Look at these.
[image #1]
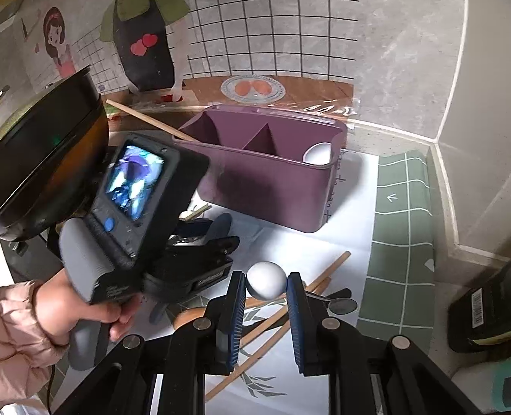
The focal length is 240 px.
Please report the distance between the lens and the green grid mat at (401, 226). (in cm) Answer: 24.9
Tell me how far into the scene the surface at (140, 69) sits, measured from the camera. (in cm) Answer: 39.9
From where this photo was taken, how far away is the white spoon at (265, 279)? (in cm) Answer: 11.3
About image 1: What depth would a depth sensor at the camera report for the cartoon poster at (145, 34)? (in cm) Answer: 32.7
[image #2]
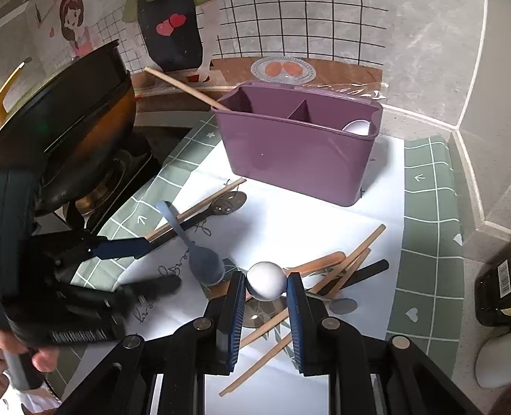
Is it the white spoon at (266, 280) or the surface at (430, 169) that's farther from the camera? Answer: surface at (430, 169)
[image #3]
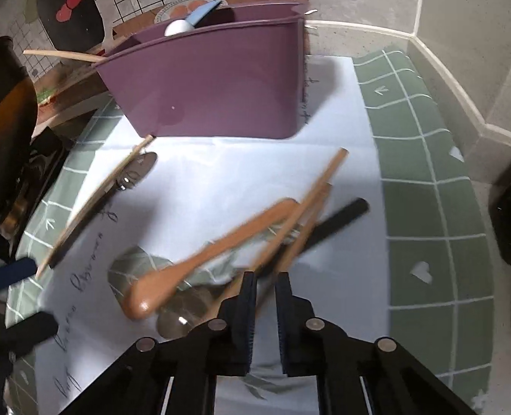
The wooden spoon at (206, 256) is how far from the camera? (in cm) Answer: 15.3
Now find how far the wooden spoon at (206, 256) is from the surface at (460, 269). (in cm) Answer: 17.7
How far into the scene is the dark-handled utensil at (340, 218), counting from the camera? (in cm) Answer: 15.1
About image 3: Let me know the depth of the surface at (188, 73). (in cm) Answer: 15.2
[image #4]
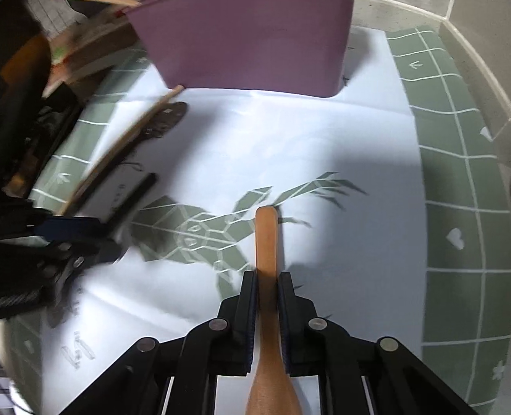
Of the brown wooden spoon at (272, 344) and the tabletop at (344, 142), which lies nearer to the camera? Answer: brown wooden spoon
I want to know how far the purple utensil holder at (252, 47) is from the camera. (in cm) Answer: 15.0
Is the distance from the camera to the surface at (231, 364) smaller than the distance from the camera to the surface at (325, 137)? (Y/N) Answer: Y
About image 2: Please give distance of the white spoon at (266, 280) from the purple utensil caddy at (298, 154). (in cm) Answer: 16.8
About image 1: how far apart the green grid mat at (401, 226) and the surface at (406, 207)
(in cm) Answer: 2.9
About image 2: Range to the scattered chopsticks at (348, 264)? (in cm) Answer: 22.4
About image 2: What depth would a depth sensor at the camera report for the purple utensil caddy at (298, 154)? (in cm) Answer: 24.6
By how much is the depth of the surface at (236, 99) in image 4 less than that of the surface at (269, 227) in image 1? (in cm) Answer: 9.8
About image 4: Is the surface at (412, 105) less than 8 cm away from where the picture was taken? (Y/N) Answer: N
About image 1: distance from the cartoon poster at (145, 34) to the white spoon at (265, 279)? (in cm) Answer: 48.3
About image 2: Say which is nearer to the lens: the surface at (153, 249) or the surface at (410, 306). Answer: surface at (410, 306)
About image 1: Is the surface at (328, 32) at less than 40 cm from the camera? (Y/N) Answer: Y
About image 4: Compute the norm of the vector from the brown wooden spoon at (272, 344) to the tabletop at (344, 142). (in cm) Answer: 14.1
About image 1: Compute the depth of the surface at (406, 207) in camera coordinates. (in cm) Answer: 25.9
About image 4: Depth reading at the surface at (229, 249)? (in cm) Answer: 14.0
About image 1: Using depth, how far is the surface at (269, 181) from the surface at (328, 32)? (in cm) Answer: 22.8
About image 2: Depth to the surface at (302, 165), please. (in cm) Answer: 25.5
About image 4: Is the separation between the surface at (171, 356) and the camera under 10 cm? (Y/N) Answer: Y
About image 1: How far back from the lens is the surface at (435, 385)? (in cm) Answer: 3.7
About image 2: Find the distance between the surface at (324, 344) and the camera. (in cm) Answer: 6.9
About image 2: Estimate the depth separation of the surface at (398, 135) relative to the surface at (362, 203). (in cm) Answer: 6.0
